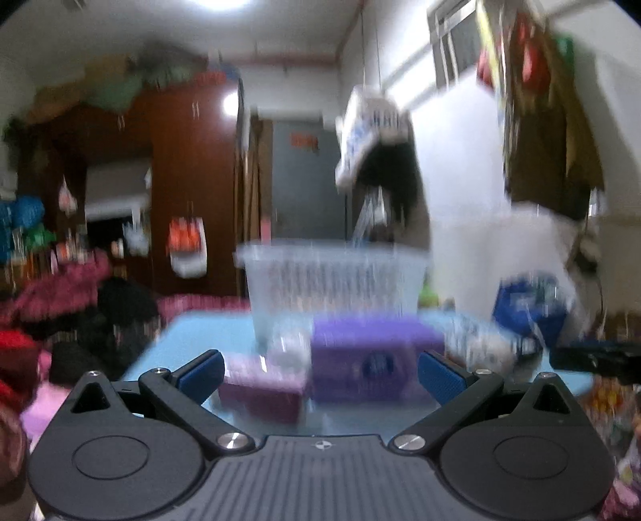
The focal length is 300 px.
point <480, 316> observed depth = 42.5 inches
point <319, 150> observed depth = 110.1 inches
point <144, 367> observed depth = 12.0 inches
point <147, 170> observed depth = 103.9 inches
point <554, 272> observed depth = 27.8 inches
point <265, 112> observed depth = 111.2 inches
